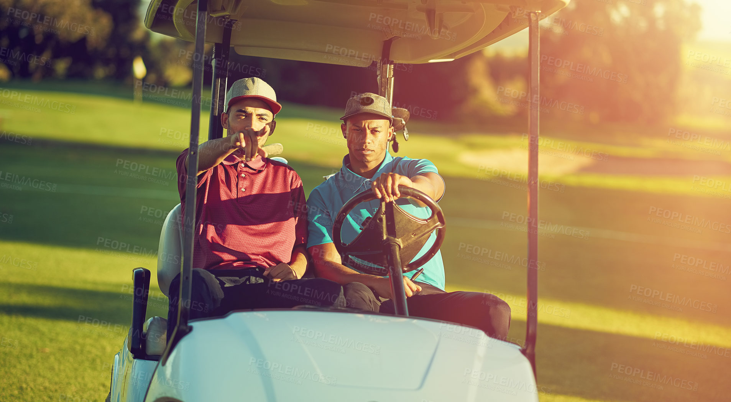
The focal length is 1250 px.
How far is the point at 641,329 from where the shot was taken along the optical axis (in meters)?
10.7

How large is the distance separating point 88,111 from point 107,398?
132 ft

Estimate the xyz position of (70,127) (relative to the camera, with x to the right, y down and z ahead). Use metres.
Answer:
(-9.64, -2.40, 40.81)

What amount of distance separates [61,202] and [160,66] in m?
44.6

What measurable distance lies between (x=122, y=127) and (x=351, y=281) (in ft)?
125

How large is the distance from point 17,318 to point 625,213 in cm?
2049

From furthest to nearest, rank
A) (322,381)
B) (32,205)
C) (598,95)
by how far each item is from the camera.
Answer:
(598,95)
(32,205)
(322,381)

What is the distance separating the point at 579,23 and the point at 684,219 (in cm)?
3194

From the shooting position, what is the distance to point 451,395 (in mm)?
3182

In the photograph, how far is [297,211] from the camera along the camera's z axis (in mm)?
5621

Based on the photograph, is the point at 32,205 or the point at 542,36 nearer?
the point at 32,205

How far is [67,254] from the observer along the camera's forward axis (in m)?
13.0

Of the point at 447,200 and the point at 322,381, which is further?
the point at 447,200

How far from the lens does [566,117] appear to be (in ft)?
219

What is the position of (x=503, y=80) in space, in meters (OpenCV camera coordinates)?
(7.28, -6.34, 65.87)

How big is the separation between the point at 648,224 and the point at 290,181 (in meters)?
20.4

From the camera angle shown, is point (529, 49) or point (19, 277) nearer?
point (529, 49)

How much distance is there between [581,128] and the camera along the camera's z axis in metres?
61.2

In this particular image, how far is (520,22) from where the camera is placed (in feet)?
15.2

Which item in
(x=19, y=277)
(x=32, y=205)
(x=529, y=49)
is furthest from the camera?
(x=32, y=205)

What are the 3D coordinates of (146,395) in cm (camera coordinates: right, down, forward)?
(-63, 56, 360)

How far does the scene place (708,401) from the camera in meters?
7.53

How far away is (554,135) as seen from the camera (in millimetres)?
55437
